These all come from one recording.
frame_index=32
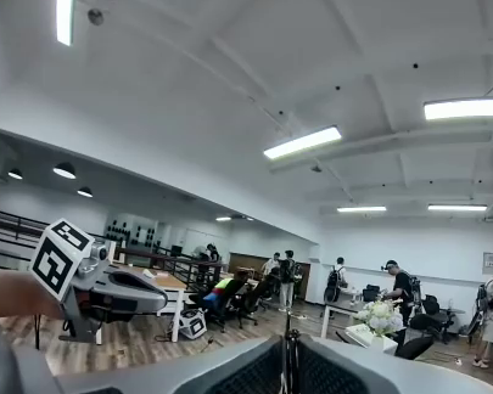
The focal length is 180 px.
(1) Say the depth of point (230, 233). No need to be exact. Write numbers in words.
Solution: five hundred sixty-one centimetres
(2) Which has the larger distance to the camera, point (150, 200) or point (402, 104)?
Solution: point (150, 200)
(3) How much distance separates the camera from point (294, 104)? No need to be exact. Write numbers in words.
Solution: two hundred seventy centimetres
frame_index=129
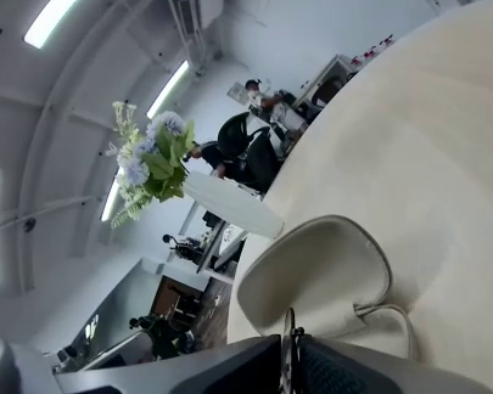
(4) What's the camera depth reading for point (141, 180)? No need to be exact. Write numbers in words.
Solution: thirty centimetres
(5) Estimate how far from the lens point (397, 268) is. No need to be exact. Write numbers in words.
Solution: ten centimetres
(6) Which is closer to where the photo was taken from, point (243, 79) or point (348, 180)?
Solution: point (348, 180)
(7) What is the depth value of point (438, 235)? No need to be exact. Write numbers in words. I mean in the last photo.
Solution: eight centimetres
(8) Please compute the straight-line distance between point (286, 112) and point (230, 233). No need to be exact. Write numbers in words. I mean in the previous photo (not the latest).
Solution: three hundred eighty-three centimetres
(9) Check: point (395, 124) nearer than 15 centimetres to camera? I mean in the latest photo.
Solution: no
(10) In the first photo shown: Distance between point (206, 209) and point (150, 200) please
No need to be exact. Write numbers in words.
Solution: one hundred fifty-seven centimetres
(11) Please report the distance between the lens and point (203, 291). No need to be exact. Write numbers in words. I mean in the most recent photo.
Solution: four hundred seventy-four centimetres
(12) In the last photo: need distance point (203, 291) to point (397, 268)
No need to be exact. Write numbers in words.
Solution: five hundred forty-five centimetres
